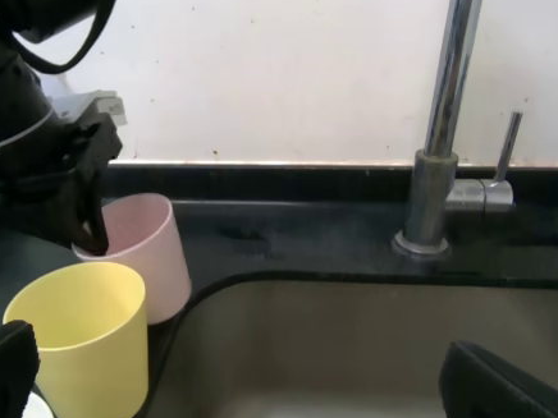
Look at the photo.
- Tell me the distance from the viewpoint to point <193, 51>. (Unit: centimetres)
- Roughly 47.7 centimetres.
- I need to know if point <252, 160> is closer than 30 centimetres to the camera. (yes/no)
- No
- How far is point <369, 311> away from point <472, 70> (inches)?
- About 12.0 inches.
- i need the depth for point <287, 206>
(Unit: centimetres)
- Around 51.8 centimetres.
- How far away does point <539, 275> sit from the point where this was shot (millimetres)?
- 415 millimetres or so.
